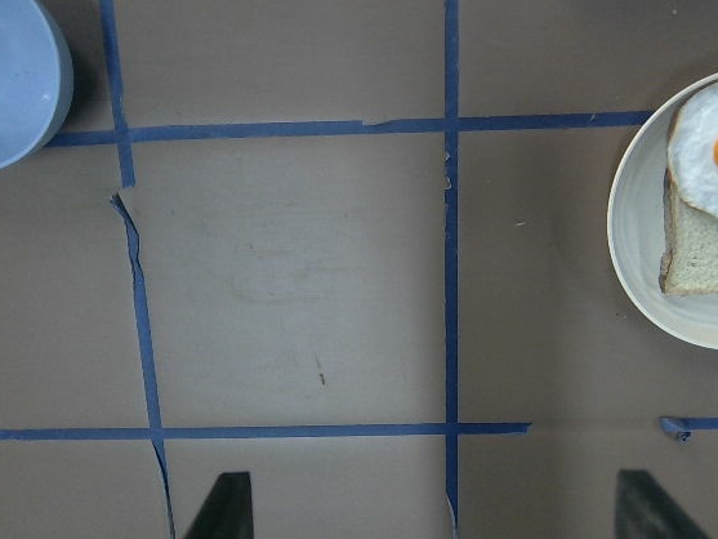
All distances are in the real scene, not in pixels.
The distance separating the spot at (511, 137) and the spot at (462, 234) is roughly 79 millimetres.
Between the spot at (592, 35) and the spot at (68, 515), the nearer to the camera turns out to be the spot at (592, 35).
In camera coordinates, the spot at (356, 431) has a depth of 491 millimetres.
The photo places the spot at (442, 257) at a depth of 455 millimetres.
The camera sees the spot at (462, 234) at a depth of 450 millimetres.
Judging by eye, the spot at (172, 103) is 445 millimetres from the camera.
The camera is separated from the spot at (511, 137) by 432 millimetres.
